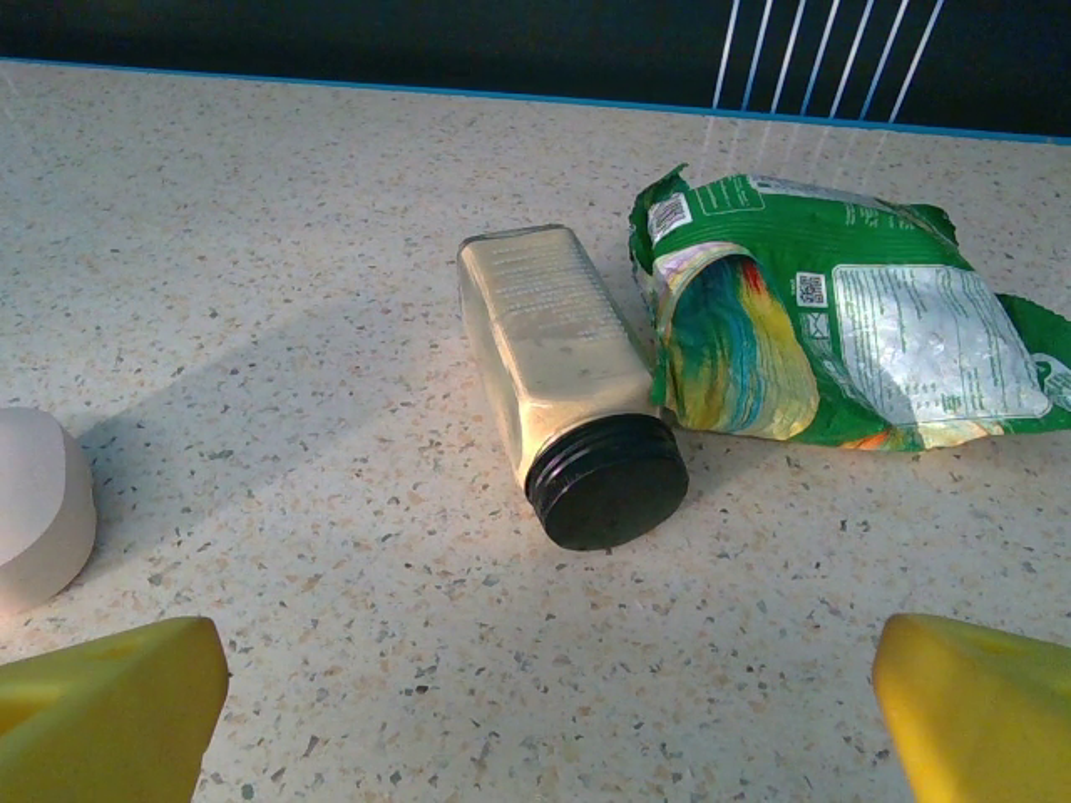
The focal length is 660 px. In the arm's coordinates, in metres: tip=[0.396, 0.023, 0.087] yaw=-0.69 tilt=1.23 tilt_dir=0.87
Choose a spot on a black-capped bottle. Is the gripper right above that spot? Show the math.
Black-capped bottle: at (566, 382)
Going straight down, the gripper lands at: (534, 794)
Gap right in the picture ≈ 0.007 m
Gap up in the picture ≈ 0.087 m
Picture right, in the arm's axes = (cos(yaw), sin(yaw)) = (cos(-0.69), sin(-0.69)) = (0.771, -0.637)
Picture up, in the arm's axes = (-sin(yaw), cos(yaw)) = (0.637, 0.771)
Move = gap right × picture right + gap up × picture up = 0.007 × (0.771, -0.637) + 0.087 × (0.637, 0.771) = (0.061, 0.063) m
Target = tip + move = (0.396, 0.023) + (0.061, 0.063) = (0.457, 0.086) m
Length of the move = √(0.061² + 0.063²) = 0.088 m
Lined up (within 0.02 m)? 0.088 ≥ 0.02, so no
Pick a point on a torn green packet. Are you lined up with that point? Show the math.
Torn green packet: at (837, 335)
Going straight down, the gripper lands at: (534, 794)
Gap right in the picture ≈ 0.101 m
Gap up in the picture ≈ 0.131 m
Picture right, in the arm's axes = (cos(yaw), sin(yaw)) = (cos(-0.69), sin(-0.69)) = (0.771, -0.637)
Picture up, in the arm's axes = (-sin(yaw), cos(yaw)) = (0.637, 0.771)
Move = gap right × picture right + gap up × picture up = 0.101 × (0.771, -0.637) + 0.131 × (0.637, 0.771) = (0.161, 0.037) m
Target = tip + move = (0.396, 0.023) + (0.161, 0.037) = (0.557, 0.060) m
Length of the move = √(0.161² + 0.037²) = 0.165 m
Lined up (within 0.02 m)? 0.165 ≥ 0.02, so no
